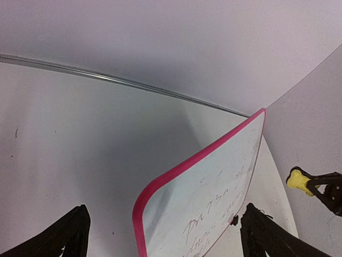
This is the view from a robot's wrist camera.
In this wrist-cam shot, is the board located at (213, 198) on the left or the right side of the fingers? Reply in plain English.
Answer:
Pretty sure it's right.
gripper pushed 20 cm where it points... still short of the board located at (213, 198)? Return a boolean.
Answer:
False
